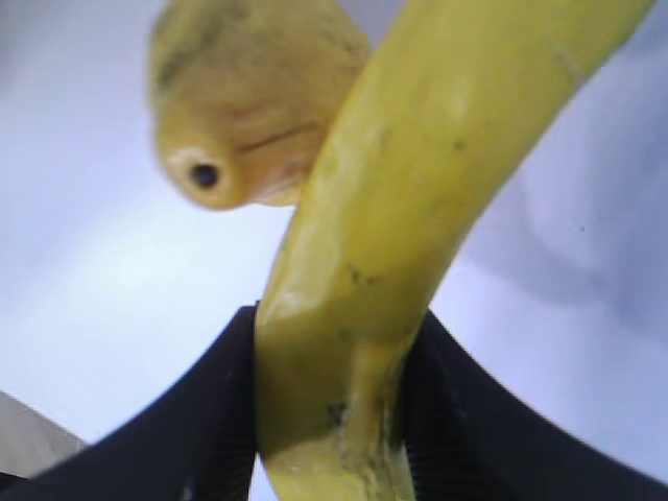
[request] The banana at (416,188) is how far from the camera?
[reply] about 8.2cm
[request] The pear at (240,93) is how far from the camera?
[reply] about 13.6cm
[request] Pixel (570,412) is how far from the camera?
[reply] about 21.0cm
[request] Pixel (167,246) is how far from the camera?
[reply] about 25.1cm
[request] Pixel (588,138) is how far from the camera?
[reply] about 17.9cm
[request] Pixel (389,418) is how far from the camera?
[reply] about 9.7cm
